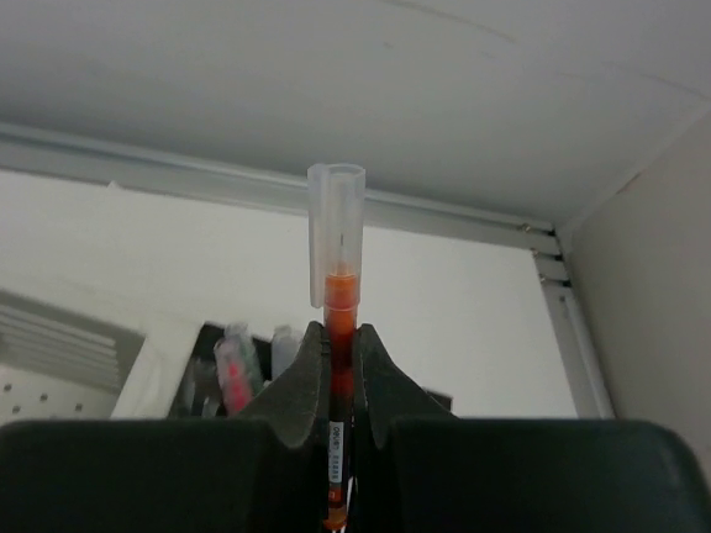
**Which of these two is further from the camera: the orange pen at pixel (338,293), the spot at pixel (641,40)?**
the spot at pixel (641,40)

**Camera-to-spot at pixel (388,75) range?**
364 millimeters

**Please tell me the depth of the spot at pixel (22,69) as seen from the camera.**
331 millimeters

